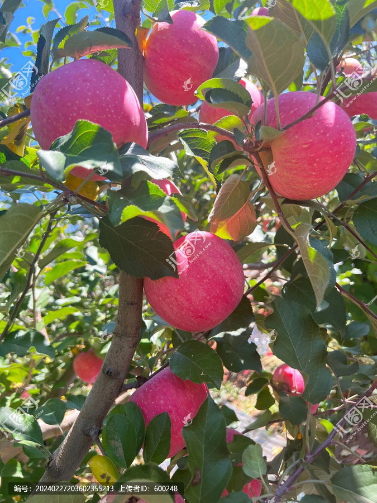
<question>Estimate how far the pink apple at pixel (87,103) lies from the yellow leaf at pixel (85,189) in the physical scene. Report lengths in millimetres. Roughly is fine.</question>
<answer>76 mm</answer>
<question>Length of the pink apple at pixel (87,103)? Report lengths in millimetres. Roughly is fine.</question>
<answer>77 mm</answer>
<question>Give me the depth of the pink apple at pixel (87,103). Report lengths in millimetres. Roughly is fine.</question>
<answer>386 mm</answer>
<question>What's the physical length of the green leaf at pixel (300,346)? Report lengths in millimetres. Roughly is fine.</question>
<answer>90 mm</answer>
